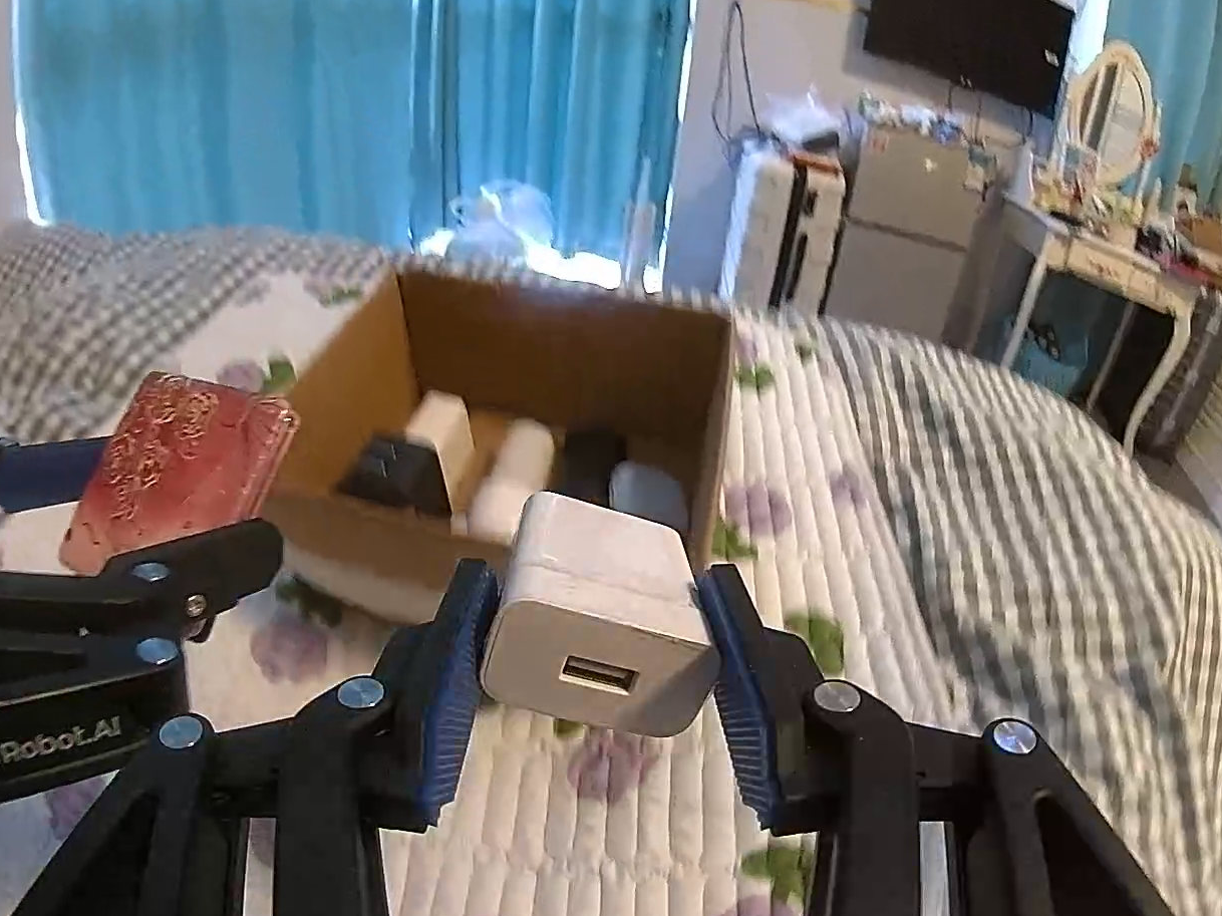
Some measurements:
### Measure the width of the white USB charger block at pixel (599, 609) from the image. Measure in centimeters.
3.6 centimeters

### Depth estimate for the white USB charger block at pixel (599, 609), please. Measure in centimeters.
9.7 centimeters

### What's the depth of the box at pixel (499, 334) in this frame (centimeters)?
40.1 centimeters

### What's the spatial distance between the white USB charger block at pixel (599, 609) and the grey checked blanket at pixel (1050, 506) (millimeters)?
422 millimeters

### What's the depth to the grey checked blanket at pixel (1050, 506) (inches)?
14.1 inches

